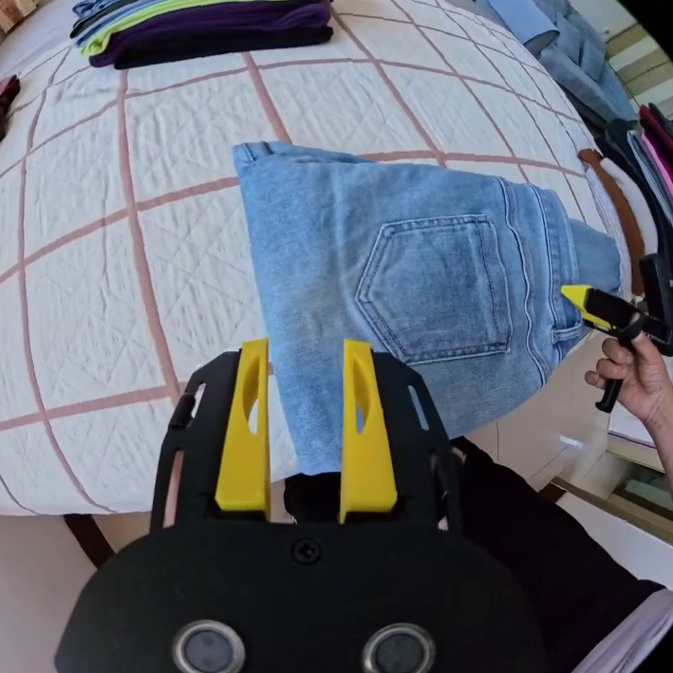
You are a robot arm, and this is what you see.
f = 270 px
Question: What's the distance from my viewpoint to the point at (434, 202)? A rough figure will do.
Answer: ~0.27 m

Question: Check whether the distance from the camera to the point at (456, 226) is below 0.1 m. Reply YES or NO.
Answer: NO

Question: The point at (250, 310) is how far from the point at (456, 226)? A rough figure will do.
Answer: ~0.25 m

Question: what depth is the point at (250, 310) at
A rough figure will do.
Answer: ~0.27 m

